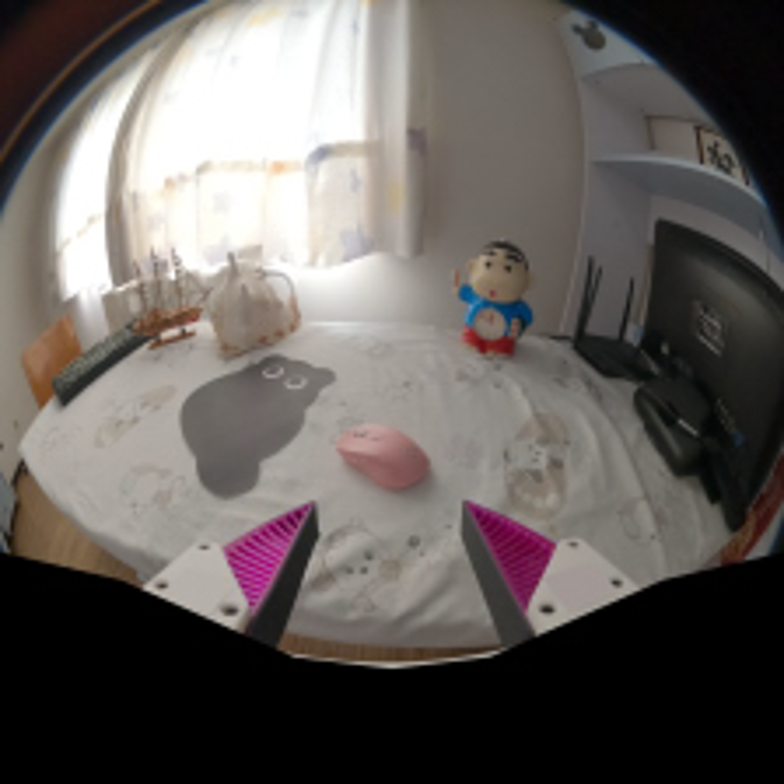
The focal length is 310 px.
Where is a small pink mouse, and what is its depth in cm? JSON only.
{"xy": [386, 456], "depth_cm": 32.3}
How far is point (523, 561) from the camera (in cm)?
9.1
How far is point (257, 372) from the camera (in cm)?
50.1
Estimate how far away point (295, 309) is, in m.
0.681
